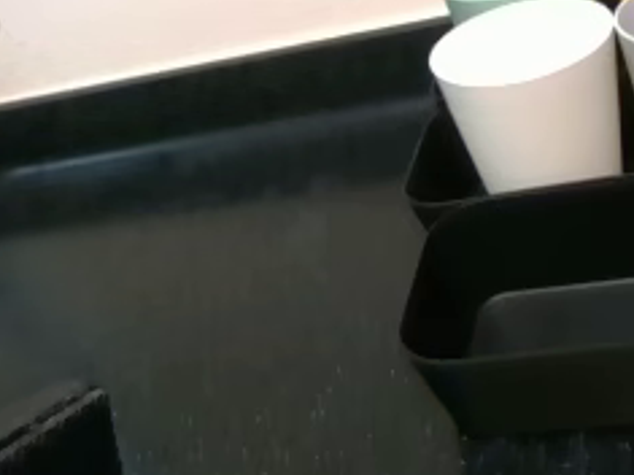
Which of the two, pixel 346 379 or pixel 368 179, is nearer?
pixel 346 379

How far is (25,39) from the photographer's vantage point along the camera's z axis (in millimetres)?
626

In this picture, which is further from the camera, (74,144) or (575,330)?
(74,144)

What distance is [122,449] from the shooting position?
1.226 feet

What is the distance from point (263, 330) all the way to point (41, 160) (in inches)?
12.68

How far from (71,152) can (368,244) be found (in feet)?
0.987

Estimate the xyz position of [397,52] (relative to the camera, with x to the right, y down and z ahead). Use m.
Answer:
(0.051, -0.115, 0.538)

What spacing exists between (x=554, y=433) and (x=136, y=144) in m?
0.418

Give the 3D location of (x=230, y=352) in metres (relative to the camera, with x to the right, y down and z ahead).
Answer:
(-0.035, 0.050, 0.401)

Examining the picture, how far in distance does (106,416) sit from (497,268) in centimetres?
26.2

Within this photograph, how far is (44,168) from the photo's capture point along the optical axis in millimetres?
666

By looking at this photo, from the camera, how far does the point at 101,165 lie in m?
0.641

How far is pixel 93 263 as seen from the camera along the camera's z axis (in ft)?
1.706

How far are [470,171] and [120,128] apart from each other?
0.990 feet

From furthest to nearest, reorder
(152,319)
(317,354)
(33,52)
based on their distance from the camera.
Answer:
(33,52) > (152,319) > (317,354)

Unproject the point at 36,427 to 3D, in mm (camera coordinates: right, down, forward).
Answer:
(-26, 18, 92)

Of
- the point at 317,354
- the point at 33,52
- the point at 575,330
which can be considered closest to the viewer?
the point at 575,330

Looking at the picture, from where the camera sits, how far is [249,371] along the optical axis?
385 mm

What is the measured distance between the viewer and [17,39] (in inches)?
24.74

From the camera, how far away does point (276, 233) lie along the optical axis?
475mm

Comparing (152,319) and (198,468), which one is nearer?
(198,468)

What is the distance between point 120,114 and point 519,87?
370 mm

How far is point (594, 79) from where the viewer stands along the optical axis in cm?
32.1
